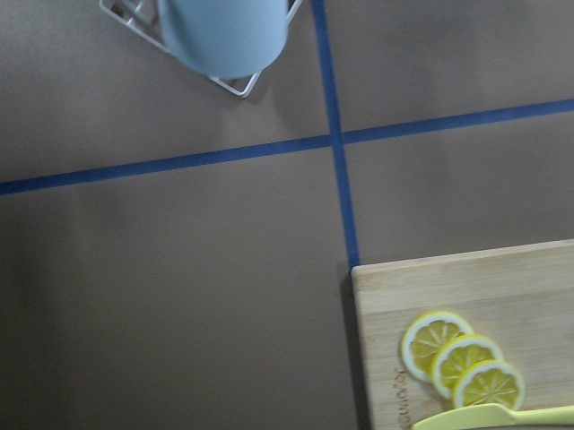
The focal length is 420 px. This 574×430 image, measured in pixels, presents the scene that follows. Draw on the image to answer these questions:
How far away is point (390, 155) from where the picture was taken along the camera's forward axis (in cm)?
33.9

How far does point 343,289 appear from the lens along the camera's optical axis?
0.35 meters

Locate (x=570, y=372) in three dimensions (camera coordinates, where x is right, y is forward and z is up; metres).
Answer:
(0.231, 0.338, -0.126)

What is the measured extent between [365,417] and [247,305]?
5.44 inches

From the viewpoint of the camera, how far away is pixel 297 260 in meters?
0.35

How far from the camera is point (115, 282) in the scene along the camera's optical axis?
1.156ft

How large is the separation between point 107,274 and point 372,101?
263mm

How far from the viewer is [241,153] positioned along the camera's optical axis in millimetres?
342

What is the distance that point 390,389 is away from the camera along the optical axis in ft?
1.12

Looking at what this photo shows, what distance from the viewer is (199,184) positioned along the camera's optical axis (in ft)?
1.13

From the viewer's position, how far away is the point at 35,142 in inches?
13.58

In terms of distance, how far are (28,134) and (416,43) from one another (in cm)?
32.5

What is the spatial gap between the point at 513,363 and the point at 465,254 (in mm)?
96

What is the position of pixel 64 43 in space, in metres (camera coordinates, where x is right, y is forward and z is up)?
(-0.182, 0.338, 0.142)

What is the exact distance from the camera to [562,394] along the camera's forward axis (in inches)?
13.39

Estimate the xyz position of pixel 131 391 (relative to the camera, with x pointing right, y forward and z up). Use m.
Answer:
(-0.134, 0.359, -0.150)

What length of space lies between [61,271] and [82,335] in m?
0.06

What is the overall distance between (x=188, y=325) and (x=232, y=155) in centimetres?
14.8
